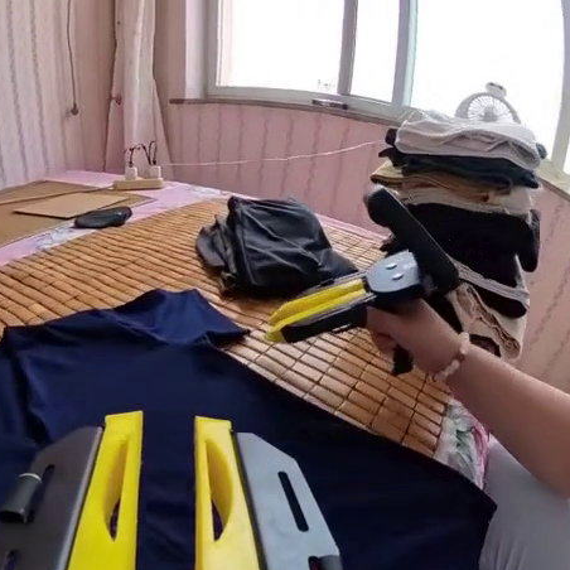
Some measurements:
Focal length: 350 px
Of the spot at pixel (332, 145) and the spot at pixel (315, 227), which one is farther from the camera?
spot at pixel (332, 145)
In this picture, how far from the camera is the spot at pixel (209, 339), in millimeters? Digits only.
480
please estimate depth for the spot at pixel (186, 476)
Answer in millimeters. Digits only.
275
